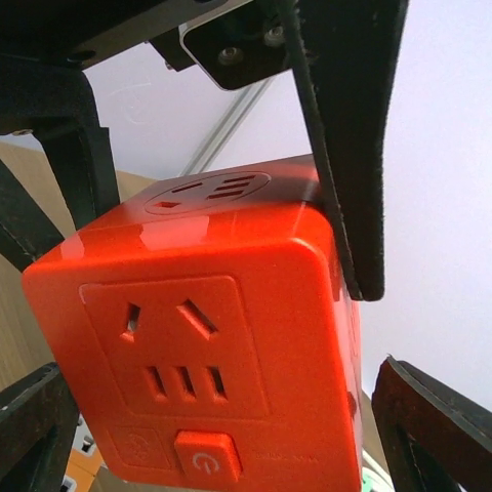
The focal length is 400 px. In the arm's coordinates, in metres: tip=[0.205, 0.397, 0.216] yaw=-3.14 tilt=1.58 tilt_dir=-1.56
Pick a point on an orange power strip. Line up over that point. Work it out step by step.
Orange power strip: at (197, 315)
Where the gripper would land: (227, 385)
Error right in the picture ≈ -0.021 m
Error up in the picture ≈ -0.013 m, after correcting for the viewing angle (in raw pixels, the point is above the landing spot)
Picture right, in the arm's axes = (cos(yaw), sin(yaw)) = (cos(-3.14), sin(-3.14)) = (-1.000, -0.002)
Picture up, in the arm's axes = (-sin(yaw), cos(yaw)) = (0.002, -1.000)
Move = error right × picture right + error up × picture up = -0.021 × (-1.000, -0.002) + (-0.013) × (0.002, -1.000) = (0.021, 0.013) m
New position = tip + move = (0.205, 0.397) + (0.021, 0.013) = (0.226, 0.410) m
Length of the move = √(0.021² + 0.013²) = 0.025 m
Lined up to begin with (within 0.02 m)? 0.025 ≥ 0.02, so no
